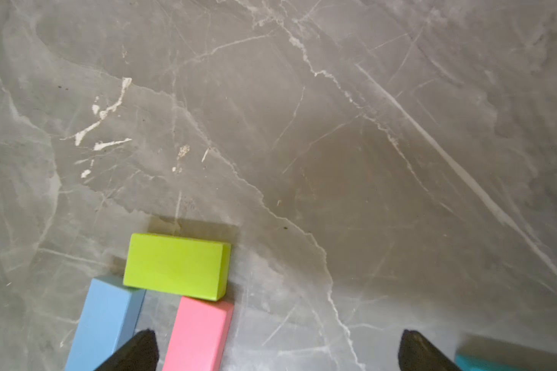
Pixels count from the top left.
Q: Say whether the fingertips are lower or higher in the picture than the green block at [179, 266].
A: Lower
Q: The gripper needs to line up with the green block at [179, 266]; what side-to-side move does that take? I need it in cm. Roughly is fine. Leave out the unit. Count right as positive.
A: -6
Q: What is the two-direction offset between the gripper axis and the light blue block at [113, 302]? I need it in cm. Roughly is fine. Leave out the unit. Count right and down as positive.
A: -10, 3
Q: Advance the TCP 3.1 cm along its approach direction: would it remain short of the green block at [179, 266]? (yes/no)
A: Yes
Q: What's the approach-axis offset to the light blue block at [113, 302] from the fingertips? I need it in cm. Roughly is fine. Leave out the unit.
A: 5
